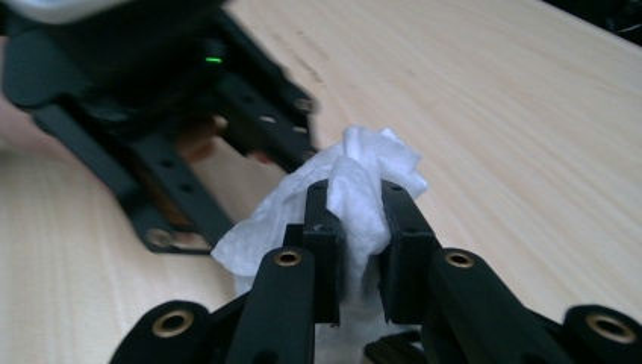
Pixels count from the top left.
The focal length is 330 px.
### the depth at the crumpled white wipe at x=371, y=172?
9.7 cm

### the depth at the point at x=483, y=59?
31.8 cm

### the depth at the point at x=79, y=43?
8.0 cm

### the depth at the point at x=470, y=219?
20.1 cm

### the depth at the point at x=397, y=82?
28.7 cm

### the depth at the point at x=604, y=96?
28.9 cm

